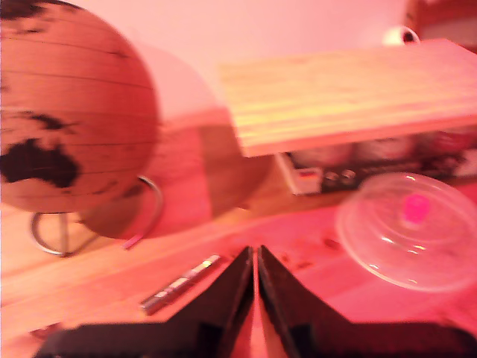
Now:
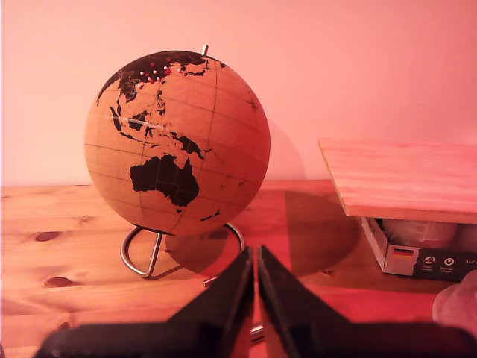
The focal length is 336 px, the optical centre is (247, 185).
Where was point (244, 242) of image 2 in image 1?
[160, 194]
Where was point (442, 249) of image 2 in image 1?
[341, 163]
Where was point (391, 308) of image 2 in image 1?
[302, 227]
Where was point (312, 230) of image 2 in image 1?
[228, 165]
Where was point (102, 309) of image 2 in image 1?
[22, 299]
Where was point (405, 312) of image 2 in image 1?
[313, 228]
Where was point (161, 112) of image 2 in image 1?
[5, 89]
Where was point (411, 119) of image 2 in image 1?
[309, 28]
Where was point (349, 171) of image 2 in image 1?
[248, 105]
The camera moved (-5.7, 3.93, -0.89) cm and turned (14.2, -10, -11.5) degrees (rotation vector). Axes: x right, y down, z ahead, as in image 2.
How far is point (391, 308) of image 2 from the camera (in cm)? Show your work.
In image 1: (302, 227)
Lens distortion: small
Corrected for the turn = (302, 227) rotated by (-14.2, 10, 11.5) degrees = (351, 338)
Shift in x = 351 − 391 = -40 px
Pixels from centre = 351 − 247 = 104 px
Depth = (focal length × move right − pixels from centre × move ahead) ÷ shift = (336 × (-5.7) − 104 × (-0.89)) ÷ (-40) = (-1915.2 − (-92.56)) ÷ (-40) = -1822.64 ÷ (-40) = 45.6 cm
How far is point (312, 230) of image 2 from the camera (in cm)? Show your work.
In image 1: (228, 165)
Lens distortion: small
Corrected for the turn = (228, 165) rotated by (-14.2, 10, 11.5) degrees = (283, 251)
Shift in x = 283 − 312 = -29 px
Pixels from centre = 283 − 247 = 36 px
Depth = (focal length × move right − pixels from centre × move ahead) ÷ shift = (336 × (-5.7) − 36 × (-0.89)) ÷ (-29) = (-1915.2 − (-32.04)) ÷ (-29) = -1883.16 ÷ (-29) = 64.9 cm
